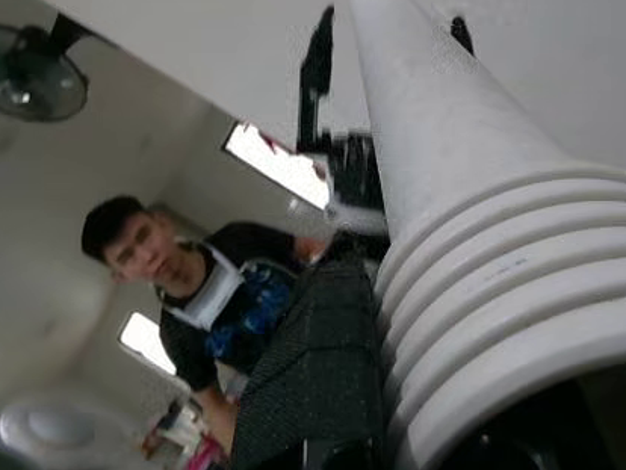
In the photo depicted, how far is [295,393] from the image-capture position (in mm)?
65

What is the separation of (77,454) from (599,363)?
13.39 inches

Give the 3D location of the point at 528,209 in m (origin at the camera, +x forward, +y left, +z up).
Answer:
(0.068, -0.024, 0.003)

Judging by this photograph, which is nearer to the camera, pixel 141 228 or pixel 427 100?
pixel 427 100

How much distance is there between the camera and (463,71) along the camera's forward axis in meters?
0.138

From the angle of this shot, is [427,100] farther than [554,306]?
Yes

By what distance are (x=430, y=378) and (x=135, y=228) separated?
107.2 cm

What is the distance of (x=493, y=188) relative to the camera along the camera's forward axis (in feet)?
0.234

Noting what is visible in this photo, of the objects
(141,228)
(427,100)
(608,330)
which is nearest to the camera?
(608,330)

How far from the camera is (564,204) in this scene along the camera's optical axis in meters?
0.067

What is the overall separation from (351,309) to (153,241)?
1.064 meters

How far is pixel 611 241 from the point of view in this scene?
62mm

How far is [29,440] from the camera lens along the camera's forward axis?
330mm

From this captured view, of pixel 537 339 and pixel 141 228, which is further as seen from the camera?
pixel 141 228

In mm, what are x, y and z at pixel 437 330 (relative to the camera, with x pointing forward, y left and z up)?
(65, -13, -10)

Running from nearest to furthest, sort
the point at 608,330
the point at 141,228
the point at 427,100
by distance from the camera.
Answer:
the point at 608,330 → the point at 427,100 → the point at 141,228

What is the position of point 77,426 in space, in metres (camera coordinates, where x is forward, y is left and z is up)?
(0.355, 0.131, -0.107)

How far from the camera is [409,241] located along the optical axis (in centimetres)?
7.5

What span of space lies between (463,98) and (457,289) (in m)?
0.063

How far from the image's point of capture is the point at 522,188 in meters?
0.071

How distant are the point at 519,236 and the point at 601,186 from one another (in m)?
0.013

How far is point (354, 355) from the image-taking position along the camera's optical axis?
2.61 inches
